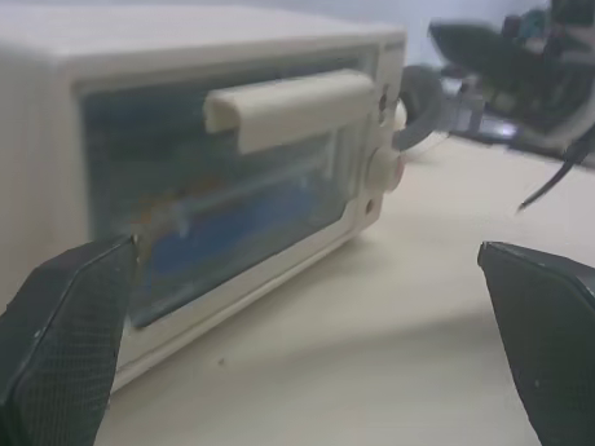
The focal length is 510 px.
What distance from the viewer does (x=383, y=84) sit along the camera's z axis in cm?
34.8

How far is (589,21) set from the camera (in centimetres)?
32.8

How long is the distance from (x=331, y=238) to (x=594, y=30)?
21.9 centimetres

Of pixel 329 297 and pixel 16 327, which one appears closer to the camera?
pixel 16 327

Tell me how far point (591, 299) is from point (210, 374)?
24.8cm

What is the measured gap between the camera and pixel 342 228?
39.7 centimetres

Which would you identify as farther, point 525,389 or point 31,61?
point 31,61

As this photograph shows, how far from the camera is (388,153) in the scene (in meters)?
0.393

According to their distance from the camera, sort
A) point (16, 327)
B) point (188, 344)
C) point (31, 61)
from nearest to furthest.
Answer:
point (16, 327), point (31, 61), point (188, 344)

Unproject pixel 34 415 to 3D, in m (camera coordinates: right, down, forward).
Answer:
(-0.032, 0.023, 0.059)

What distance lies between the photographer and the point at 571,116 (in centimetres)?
33.6

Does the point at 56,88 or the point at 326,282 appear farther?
the point at 326,282

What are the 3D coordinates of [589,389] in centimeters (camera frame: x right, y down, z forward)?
(4.0, 2.3, 7.1)

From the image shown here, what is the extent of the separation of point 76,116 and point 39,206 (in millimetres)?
36

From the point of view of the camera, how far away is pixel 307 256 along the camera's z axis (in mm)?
368

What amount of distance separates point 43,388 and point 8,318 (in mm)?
11

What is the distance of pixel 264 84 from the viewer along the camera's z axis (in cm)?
24.6

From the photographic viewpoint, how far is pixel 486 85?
363mm

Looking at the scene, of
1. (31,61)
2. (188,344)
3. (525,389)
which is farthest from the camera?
(188,344)

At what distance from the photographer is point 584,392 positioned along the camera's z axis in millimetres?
72

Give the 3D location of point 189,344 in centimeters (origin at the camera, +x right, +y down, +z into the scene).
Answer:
(-6.6, 7.5, 31.0)

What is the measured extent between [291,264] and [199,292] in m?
0.089
